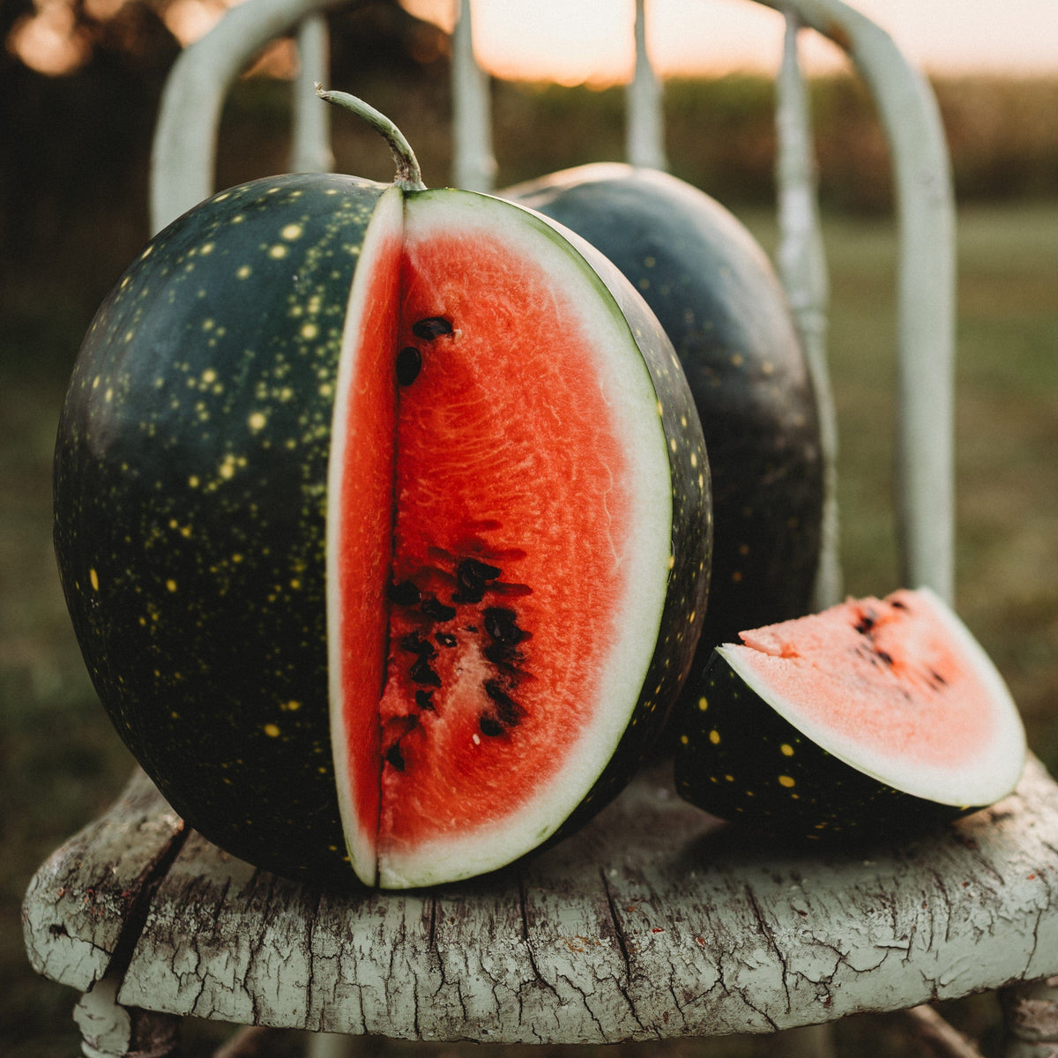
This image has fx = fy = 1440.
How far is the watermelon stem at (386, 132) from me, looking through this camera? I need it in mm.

538 mm

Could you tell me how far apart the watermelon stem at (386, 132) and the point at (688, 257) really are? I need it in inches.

6.8 in

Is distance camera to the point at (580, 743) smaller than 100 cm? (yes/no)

yes

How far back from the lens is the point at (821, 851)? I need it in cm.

55.8 cm

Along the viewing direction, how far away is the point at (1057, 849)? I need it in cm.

55.3 cm

